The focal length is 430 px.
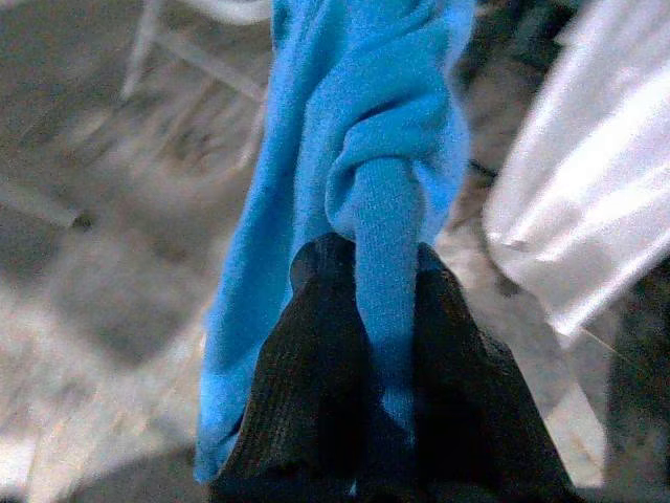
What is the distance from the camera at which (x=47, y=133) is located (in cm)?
101.2

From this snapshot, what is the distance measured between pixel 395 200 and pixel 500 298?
103.6 cm

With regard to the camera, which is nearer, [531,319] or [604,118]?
[604,118]

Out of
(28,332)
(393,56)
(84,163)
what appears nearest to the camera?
(393,56)

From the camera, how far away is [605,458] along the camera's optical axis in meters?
0.856

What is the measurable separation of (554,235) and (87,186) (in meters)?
1.000

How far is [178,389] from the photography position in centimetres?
79.0

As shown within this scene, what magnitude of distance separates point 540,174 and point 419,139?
0.714 meters

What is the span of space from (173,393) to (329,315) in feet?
2.709

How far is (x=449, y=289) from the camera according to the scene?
0.227ft

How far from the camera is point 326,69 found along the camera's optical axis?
9.7cm

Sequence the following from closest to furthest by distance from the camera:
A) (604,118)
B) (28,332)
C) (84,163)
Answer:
(604,118) → (28,332) → (84,163)

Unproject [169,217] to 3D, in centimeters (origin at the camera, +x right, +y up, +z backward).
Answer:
(-37.6, 6.1, -96.1)

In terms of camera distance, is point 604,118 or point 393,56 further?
point 604,118

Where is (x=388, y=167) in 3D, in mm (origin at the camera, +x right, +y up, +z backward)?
(9, 13, -74)

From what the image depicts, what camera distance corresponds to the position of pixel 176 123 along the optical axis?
1122 mm

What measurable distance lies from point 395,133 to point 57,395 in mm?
893

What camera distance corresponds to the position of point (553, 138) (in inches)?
25.43

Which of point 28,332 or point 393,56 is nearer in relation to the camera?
point 393,56

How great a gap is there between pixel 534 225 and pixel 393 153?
0.804 meters

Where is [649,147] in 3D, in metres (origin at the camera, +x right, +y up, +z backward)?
(0.468, 0.144, -0.628)

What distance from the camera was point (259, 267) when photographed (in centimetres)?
11.1

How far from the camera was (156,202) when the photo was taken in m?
0.974
